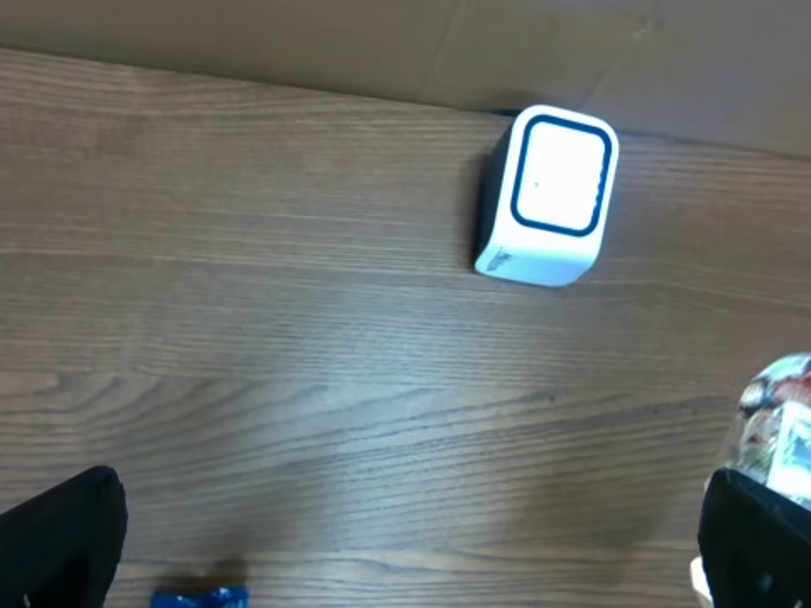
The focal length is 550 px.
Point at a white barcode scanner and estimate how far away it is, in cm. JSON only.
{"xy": [548, 179], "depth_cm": 41.6}
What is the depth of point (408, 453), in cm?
42.0
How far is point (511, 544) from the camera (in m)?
0.420
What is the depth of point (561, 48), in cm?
43.5
